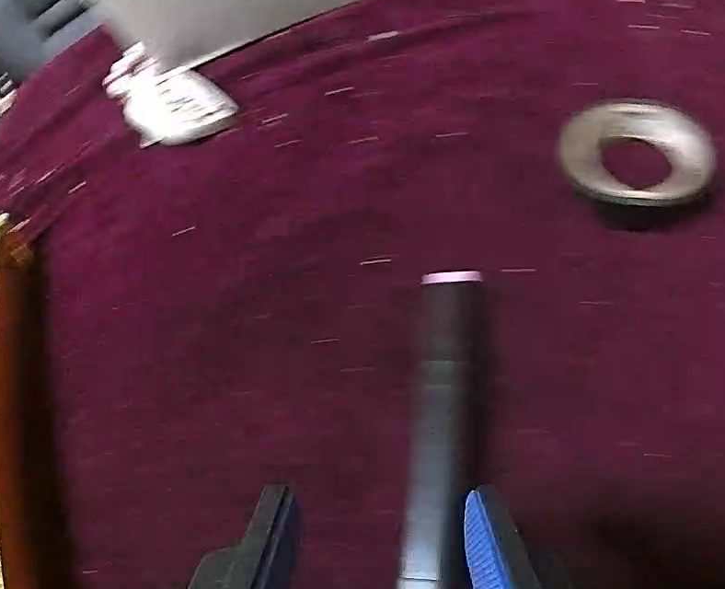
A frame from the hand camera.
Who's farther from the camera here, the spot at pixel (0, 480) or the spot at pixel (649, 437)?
The spot at pixel (0, 480)
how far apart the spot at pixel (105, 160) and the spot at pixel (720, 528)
~42.4cm
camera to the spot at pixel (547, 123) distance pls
~24.3cm
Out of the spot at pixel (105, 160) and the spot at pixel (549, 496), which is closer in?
The spot at pixel (549, 496)
